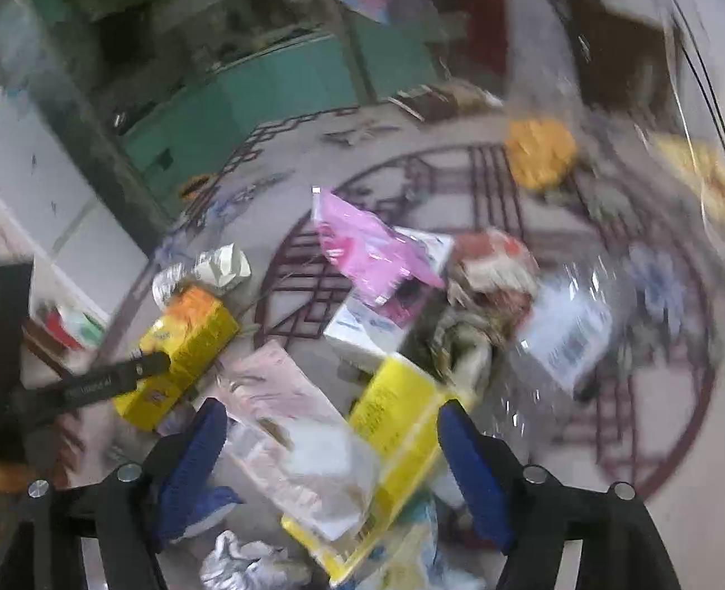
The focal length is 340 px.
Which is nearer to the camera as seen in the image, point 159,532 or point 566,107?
point 159,532

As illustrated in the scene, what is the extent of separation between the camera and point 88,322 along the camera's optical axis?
139.5 cm

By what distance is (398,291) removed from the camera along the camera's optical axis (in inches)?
7.44

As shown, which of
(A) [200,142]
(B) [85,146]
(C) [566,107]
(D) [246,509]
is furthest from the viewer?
(A) [200,142]

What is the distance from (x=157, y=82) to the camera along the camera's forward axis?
81.68 inches

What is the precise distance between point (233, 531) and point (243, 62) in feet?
9.30

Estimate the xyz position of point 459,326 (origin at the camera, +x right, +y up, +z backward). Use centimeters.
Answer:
(4.9, -1.5, -16.7)

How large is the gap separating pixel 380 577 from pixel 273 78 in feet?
9.24

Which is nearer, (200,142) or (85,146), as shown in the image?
(85,146)

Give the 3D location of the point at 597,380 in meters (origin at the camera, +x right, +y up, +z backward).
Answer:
(0.163, -0.054, -0.190)

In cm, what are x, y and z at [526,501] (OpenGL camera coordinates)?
(4.1, -4.9, -6.5)

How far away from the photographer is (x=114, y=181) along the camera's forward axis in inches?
56.94

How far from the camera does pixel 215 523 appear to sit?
0.18 m

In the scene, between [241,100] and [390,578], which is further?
[241,100]

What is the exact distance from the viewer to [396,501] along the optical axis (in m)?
0.14

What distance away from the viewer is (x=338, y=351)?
23.6 cm

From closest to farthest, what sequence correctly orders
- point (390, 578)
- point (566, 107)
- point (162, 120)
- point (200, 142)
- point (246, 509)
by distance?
1. point (390, 578)
2. point (246, 509)
3. point (566, 107)
4. point (162, 120)
5. point (200, 142)

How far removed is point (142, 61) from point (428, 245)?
3.06 m

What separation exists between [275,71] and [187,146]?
879 millimetres

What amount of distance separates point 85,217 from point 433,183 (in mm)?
1752

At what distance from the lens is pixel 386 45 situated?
0.88m

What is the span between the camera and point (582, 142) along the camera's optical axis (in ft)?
1.21

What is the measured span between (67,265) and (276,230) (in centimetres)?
154.1
